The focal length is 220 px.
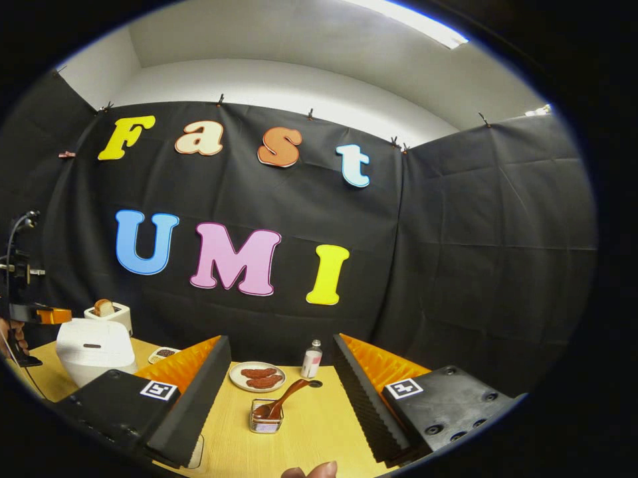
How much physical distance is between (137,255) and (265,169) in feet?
2.41

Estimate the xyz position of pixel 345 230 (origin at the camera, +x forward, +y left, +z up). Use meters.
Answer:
(1.020, -0.127, 0.049)

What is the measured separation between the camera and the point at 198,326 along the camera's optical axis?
0.74 metres

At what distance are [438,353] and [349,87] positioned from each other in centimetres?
211.1

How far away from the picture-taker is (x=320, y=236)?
3.190 feet

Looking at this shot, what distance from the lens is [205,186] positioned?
805 mm

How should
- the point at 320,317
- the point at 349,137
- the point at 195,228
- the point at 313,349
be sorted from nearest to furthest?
the point at 313,349 < the point at 195,228 < the point at 320,317 < the point at 349,137

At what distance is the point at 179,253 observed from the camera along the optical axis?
2.445ft

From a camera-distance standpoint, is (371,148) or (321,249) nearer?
(321,249)

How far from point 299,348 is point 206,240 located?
27.51 inches

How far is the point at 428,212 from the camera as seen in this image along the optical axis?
1.03 metres

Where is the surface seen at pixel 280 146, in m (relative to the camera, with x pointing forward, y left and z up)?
(0.957, 0.172, 0.524)

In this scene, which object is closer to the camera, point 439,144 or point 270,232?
point 270,232

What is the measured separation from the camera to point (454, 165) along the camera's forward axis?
3.058 ft

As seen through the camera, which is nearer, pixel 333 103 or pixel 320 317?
pixel 320 317

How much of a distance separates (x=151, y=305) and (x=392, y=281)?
46.23 inches

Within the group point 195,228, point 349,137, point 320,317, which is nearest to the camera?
point 195,228

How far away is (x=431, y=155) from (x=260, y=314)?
54.11 inches

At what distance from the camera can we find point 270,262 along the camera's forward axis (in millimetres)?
879

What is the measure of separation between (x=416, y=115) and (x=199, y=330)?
8.205ft

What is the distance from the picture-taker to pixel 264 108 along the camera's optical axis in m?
0.94

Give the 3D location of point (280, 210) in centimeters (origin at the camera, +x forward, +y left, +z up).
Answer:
(91.8, 16.8, 14.5)

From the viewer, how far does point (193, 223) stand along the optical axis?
30.55 inches
